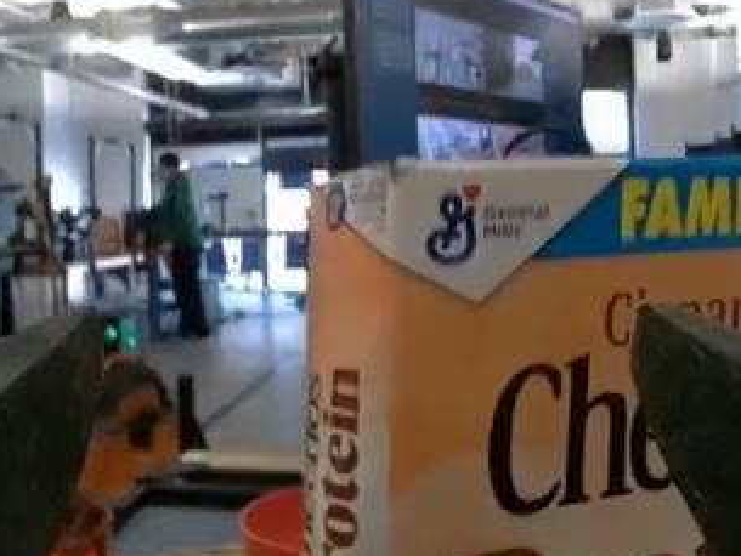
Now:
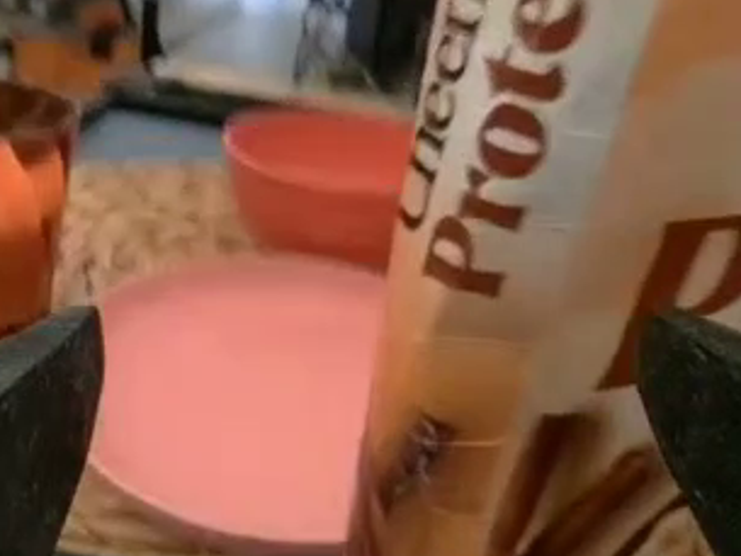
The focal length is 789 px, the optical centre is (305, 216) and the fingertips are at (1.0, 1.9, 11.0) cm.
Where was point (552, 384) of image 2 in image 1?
out of view
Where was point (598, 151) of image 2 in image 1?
[384, 526]
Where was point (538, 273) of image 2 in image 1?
out of view
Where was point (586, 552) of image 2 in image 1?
out of view
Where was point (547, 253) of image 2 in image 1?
out of view
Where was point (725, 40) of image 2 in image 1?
[441, 452]
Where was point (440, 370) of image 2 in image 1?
out of view
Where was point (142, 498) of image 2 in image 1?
out of view
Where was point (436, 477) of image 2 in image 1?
out of view
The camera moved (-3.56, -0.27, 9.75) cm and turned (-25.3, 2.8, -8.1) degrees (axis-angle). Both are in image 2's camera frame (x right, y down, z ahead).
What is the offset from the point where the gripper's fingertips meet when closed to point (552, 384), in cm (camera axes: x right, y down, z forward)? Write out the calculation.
Same point in image 1: out of view, so can't triangulate
Depth: about 13.4 cm
Right of the camera = (x - centre x) * depth / focal length = (552 - 305) * 13.4 / 789 = 4.2 cm
Down from the camera = (y - centre y) * depth / focal length = (384 - 216) * 13.4 / 789 = 2.9 cm
From the fingertips = (right, down, depth) - fingertips = (4.2, 2.9, 13.4) - (1.0, 1.9, 11.0) = (3.2, 1.0, 2.4) cm
Between the fingers? no
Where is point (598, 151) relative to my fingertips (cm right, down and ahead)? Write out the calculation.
Same point in image 1: (384, 526)
Lens distortion: small
Corrected for the turn = (384, 526) rotated by (25.3, -2.8, 8.1) degrees = (323, 168)
Parallax in x = 323 - 598 = -275 px
Pixels from centre = 323 - 305 = 18 px
Depth = (focal length * move right - pixels from centre * move ahead) / parallax = (789 * (-3.56) - 18 * 9.75) / (-275) = (-2808.84 - 175.5) / (-275) = -2984.34 / (-275) = 10.9 cm
Right of the camera = (x - centre x) * depth / focal length = (598 - 305) * 10.9 / 789 = 4.0 cm
Down from the camera = (y - centre y) * depth / focal length = (151 - 216) * 10.9 / 789 = -0.9 cm
From the fingertips = (right, down, depth) - fingertips = (4.0, -0.9, 10.9) - (1.0, 1.9, 11.0) = (3.0, -2.8, -0.1) cm
Between the fingers? no
